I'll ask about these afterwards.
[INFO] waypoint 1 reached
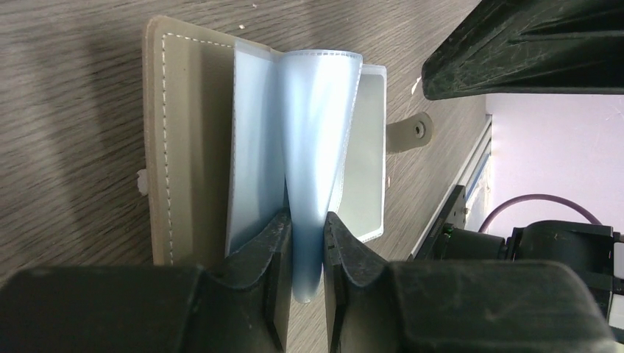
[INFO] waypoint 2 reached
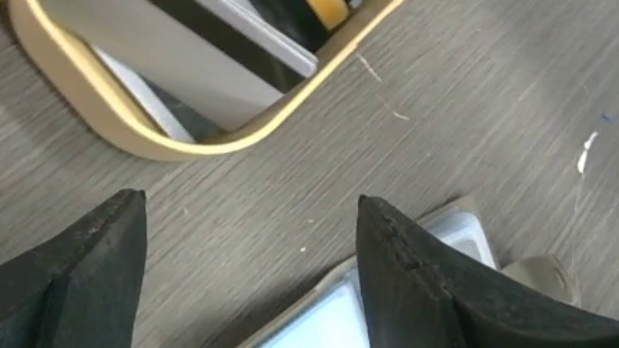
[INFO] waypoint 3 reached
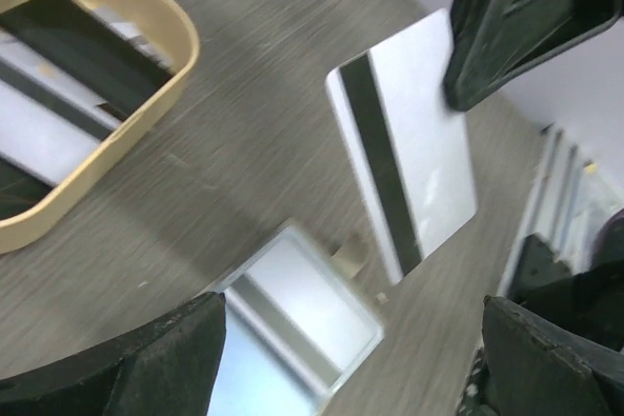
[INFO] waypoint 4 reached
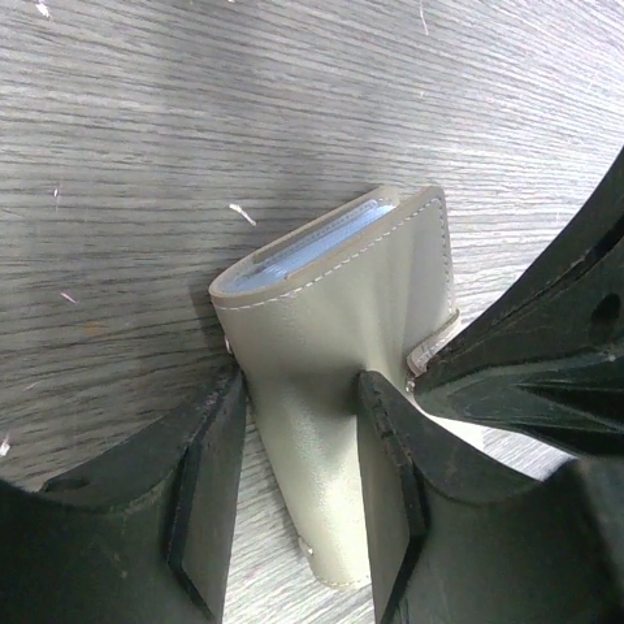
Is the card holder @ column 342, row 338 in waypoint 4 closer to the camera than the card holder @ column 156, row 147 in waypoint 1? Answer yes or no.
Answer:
No
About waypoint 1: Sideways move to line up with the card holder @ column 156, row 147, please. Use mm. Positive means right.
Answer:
-41
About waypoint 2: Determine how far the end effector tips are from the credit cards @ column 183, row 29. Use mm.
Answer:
68
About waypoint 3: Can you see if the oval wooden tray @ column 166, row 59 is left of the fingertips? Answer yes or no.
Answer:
Yes
